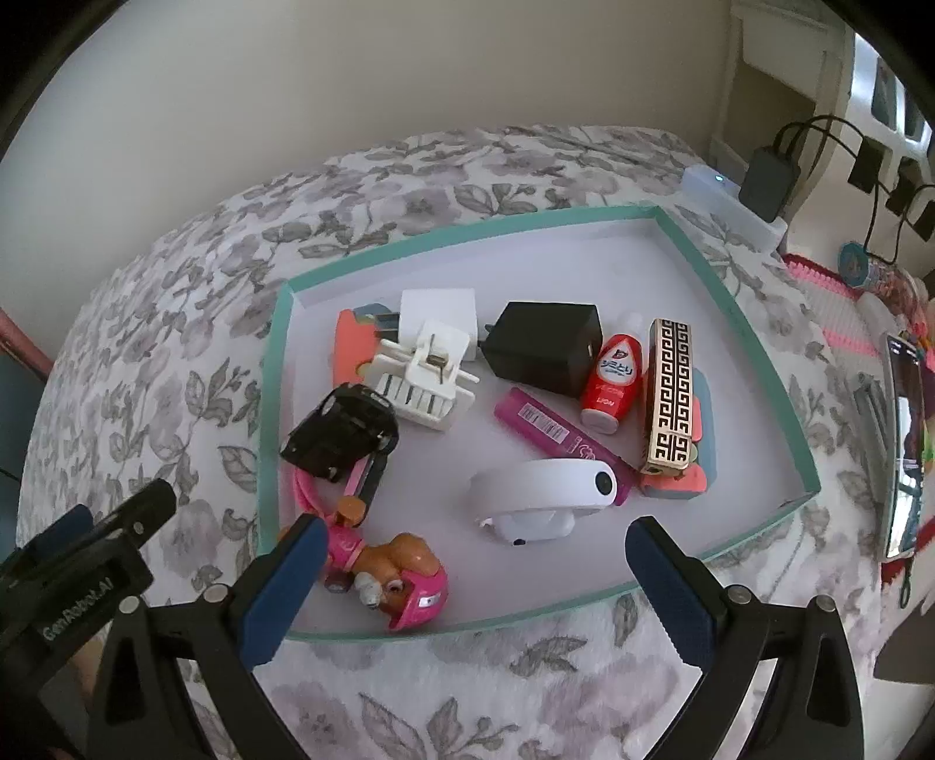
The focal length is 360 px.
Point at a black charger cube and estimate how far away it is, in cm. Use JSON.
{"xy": [547, 346], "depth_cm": 16.3}
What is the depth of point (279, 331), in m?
0.213
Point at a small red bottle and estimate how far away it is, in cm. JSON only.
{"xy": [615, 381], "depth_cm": 17.0}
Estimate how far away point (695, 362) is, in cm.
19.1
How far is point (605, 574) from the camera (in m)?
0.151
